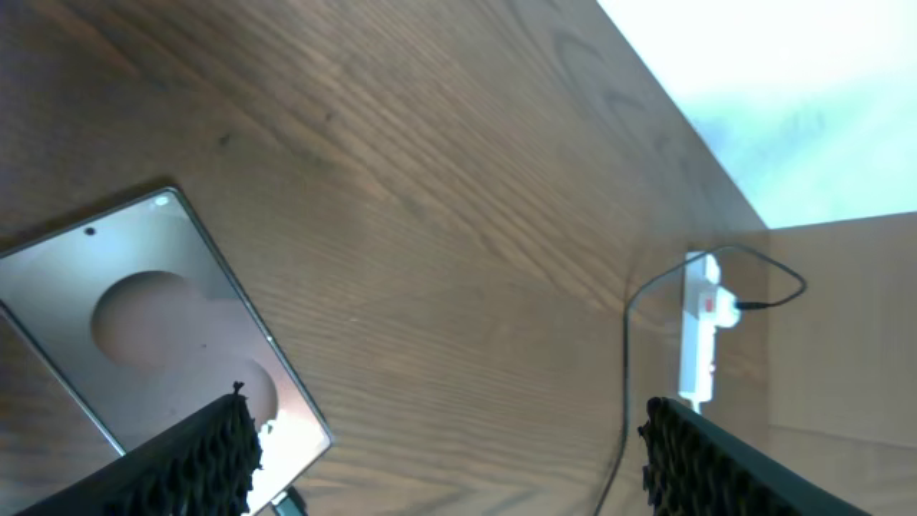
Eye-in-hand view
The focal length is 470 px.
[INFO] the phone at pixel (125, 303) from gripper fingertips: 0.182 m
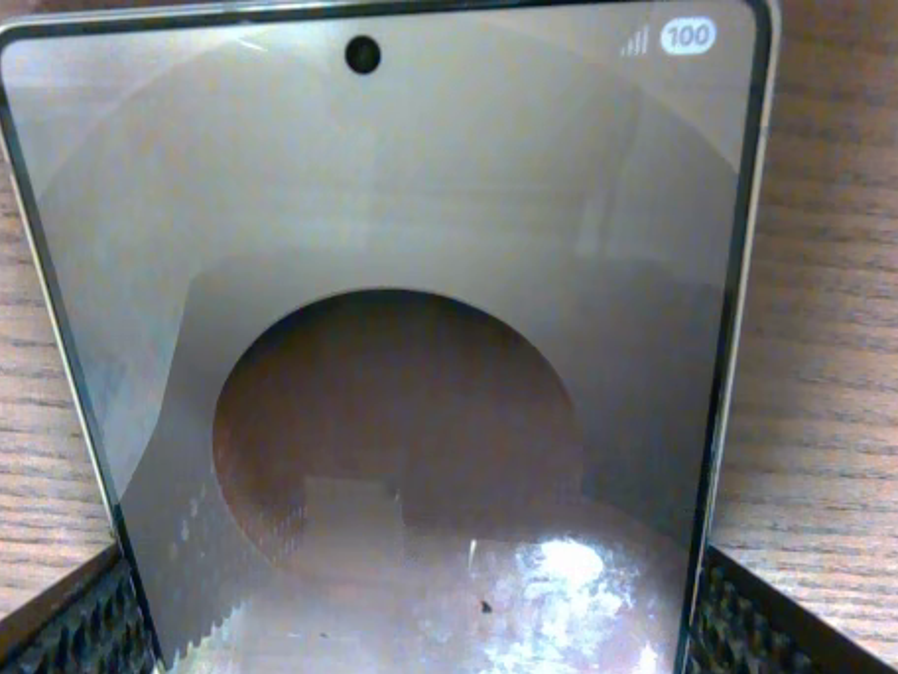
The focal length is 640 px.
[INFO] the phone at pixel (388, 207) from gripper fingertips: 0.056 m
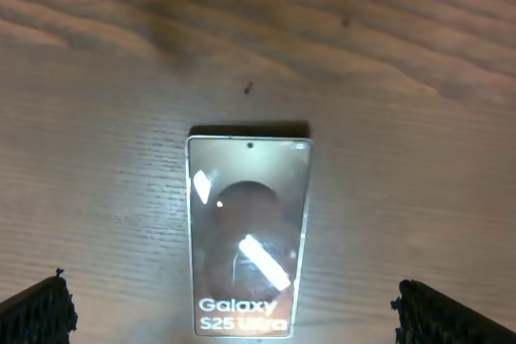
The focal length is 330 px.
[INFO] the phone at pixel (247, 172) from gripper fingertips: 0.118 m
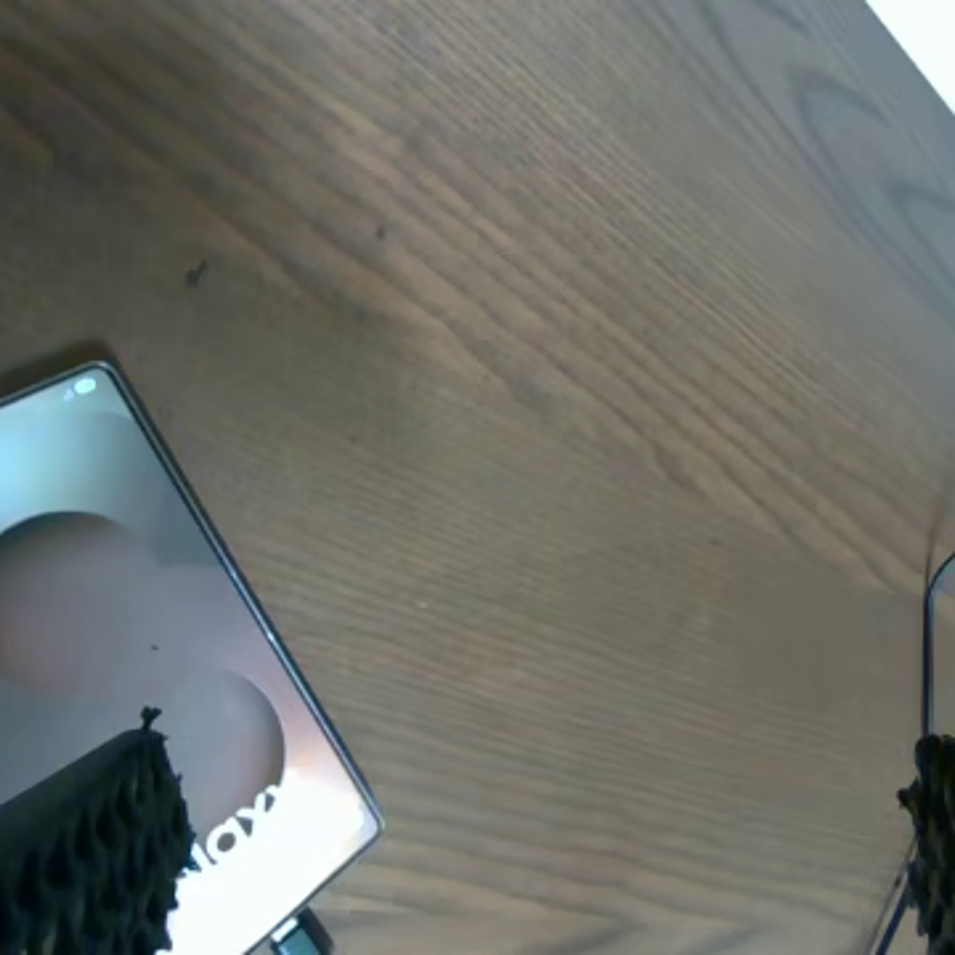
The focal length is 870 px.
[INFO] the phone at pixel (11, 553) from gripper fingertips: 0.176 m
